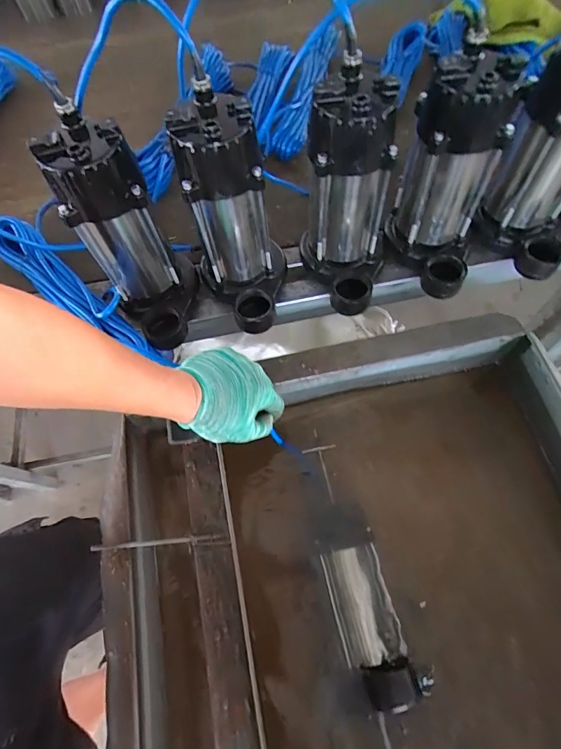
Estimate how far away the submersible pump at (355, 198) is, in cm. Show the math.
Edges: (358, 50), (342, 314)
Real size: about 31.7 cm
Size in the image = sqrt((358 - 342)^2 + (314 - 50)^2) = 264 px
Focal length: about 390 px
Depth = focal length * real size / size in the image = 390 * 31.7 / 264 = 46.8 cm
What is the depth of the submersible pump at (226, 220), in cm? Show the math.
Edges: (201, 79), (262, 332)
Real size: about 31.0 cm
Size in the image = sqrt((262 - 201)^2 + (332 - 79)^2) = 260 px
Depth = focal length * real size / size in the image = 390 * 31.0 / 260 = 46.5 cm
